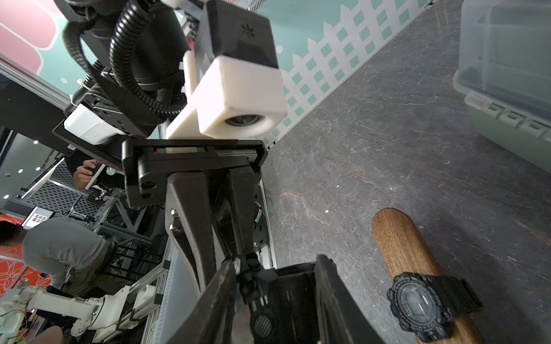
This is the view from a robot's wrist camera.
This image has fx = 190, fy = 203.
Question: How far does the hand have to reach forward to get level with the chunky black watch seen at (427, 299)?
[A] 0.025 meters
[B] 0.054 meters
Answer: B

Question: is the chunky black watch seen at (427, 299) left of the jaws
[A] No
[B] Yes
Answer: A

Question: To center the gripper's aim on the chunky black watch seen at (427, 299), which vertical direction in the camera picture?
[A] up
[B] down
Answer: B

